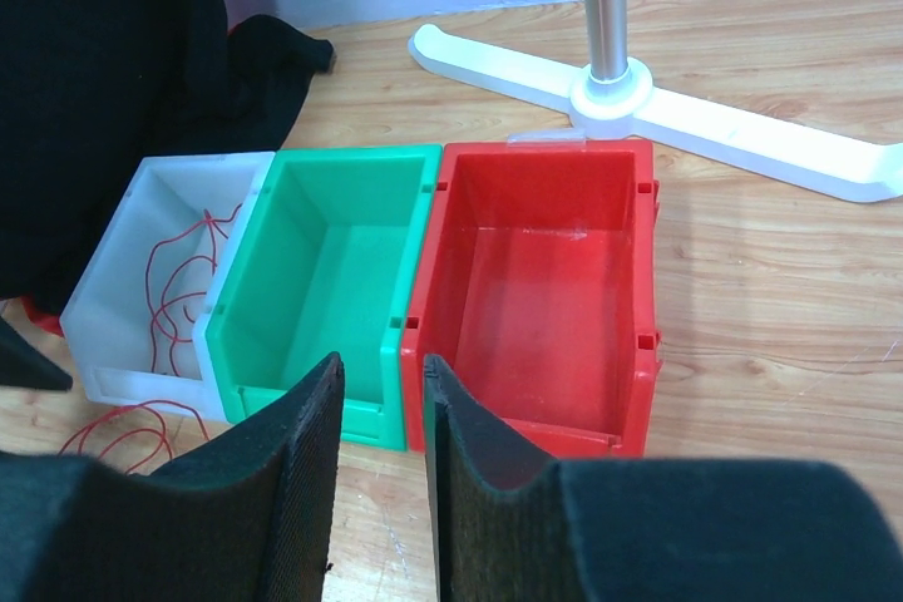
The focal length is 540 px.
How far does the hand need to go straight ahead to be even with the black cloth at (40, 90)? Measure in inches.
10.2
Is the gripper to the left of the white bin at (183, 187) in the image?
no
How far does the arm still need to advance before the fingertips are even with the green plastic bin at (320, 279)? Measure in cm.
19.4
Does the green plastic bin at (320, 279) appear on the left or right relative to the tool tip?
left
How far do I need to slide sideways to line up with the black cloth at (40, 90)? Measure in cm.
left by 24.4
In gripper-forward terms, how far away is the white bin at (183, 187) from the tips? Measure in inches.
10.1
